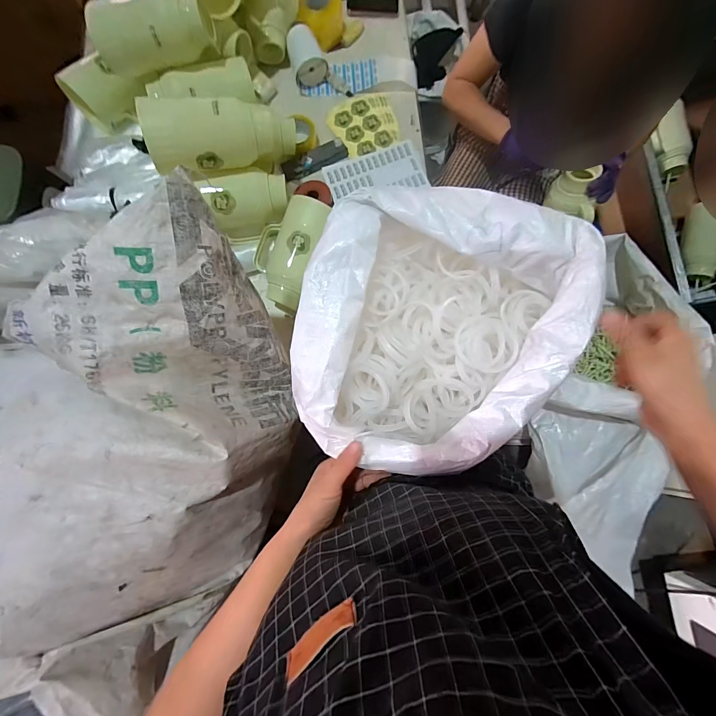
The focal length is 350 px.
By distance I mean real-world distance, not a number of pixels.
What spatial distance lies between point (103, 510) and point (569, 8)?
1.324 metres

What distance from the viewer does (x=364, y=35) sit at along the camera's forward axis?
1.092m

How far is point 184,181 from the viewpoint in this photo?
429 mm

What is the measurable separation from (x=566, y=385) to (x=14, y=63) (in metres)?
2.138

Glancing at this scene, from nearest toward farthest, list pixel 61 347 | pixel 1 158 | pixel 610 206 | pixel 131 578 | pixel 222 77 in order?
pixel 61 347 → pixel 131 578 → pixel 222 77 → pixel 1 158 → pixel 610 206

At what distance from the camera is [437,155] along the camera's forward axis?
5.143ft

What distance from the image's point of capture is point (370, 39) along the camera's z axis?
1083 millimetres

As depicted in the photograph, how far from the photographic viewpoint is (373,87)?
1.042 m

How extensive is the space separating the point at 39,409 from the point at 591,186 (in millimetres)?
1200

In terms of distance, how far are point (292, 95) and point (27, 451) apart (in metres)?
1.098

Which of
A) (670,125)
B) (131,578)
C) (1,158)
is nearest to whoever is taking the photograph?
(131,578)

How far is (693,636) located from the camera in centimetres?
109.3

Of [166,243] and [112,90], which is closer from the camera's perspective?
[166,243]

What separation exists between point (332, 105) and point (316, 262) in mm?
885

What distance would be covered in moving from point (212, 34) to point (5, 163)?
89.9cm

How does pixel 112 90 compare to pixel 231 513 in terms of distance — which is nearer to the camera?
pixel 231 513

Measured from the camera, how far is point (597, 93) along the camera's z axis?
0.867 meters

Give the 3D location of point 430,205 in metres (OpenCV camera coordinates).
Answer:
(0.087, -0.184, 0.415)

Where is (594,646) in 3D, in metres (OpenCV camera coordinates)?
(0.114, 0.139, 0.167)

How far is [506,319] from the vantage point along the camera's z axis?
1.464 feet

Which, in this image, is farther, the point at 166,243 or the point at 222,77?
the point at 222,77

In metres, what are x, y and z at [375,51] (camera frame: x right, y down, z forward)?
(0.053, -0.940, 1.061)

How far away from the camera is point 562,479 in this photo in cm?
114.0
